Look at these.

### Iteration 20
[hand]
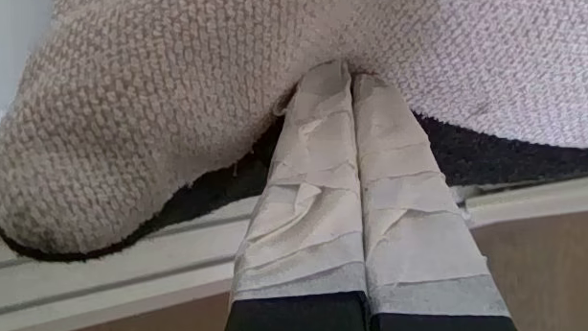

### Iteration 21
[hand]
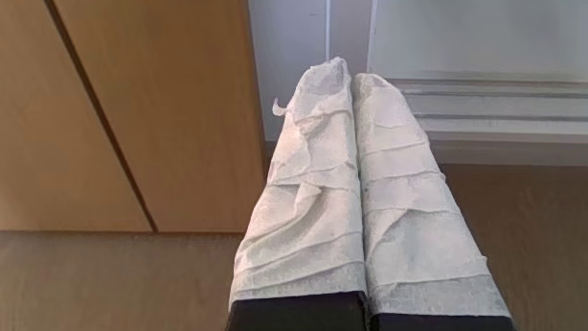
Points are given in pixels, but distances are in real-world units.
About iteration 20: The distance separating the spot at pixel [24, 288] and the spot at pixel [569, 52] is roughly 575 mm.
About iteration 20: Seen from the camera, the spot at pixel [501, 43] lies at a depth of 150 mm.
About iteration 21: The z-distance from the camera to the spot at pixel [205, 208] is 809 mm.
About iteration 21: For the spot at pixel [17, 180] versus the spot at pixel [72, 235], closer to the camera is the spot at pixel [17, 180].
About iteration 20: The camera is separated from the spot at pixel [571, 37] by 151 mm.
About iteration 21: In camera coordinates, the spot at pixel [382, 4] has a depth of 998 mm.
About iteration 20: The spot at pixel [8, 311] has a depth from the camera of 595 mm.
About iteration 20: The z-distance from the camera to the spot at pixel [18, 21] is 191 mm.
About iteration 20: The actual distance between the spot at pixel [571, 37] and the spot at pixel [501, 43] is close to 18 mm.
